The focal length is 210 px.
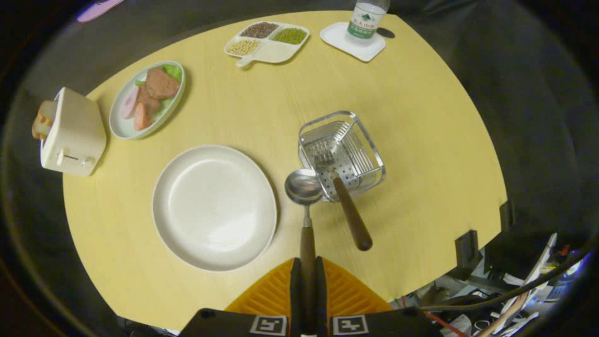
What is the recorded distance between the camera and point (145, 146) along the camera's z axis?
0.324m

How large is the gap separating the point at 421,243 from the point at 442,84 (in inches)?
15.97

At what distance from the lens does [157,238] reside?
285 mm

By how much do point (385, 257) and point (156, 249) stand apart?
15.69 inches

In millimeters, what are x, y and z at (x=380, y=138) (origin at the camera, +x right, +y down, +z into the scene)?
(135, -59, 326)

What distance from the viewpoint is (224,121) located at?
1.097 ft

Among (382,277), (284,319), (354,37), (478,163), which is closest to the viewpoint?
(284,319)

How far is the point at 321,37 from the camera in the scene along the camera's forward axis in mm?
378

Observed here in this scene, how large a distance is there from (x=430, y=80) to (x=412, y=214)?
349 mm

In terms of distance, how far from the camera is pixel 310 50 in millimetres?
376

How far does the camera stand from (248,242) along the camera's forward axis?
0.282m

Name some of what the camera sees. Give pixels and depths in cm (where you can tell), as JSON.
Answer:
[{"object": "yellow bench", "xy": [427, 134], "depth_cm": 32.9}, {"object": "spoon", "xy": [306, 200]}, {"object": "wire cutlery holder", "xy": [371, 149]}, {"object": "fork", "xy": [342, 194]}, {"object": "white plate", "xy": [213, 206], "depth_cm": 29.4}]

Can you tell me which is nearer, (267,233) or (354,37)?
(267,233)

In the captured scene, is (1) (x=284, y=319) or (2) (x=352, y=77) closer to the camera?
(1) (x=284, y=319)

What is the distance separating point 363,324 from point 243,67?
0.455m

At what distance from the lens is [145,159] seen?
1.043ft

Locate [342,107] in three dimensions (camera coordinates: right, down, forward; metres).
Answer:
(0.074, -0.122, 0.341)

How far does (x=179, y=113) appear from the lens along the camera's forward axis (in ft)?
1.111
